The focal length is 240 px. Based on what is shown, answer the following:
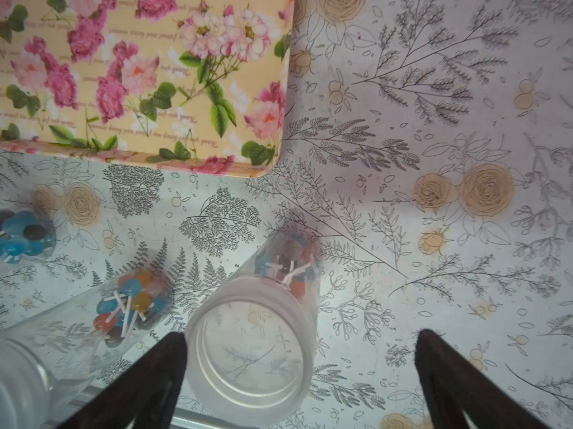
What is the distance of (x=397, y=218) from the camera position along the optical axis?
0.643 ft

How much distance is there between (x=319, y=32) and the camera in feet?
0.617

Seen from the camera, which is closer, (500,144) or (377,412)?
(500,144)

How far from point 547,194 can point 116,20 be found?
1.232 ft

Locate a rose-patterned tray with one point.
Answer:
(127, 74)

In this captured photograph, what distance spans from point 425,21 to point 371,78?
53 millimetres

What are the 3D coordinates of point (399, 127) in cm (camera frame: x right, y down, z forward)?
(9.1, -6.5, 18.7)

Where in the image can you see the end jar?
[257,293]

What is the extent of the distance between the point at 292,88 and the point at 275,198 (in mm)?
87

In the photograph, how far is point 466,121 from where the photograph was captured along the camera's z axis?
0.586 feet

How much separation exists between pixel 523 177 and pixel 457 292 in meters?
0.099

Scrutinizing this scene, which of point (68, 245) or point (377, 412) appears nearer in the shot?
point (377, 412)

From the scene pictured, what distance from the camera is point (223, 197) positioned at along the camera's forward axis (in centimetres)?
21.9

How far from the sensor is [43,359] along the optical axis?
0.146m

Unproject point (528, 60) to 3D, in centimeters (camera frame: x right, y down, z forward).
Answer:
(18.1, -10.7, 16.6)

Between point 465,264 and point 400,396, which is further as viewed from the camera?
point 400,396

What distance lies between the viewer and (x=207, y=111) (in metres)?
0.207

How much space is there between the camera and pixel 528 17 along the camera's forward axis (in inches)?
6.43

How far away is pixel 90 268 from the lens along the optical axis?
252 mm
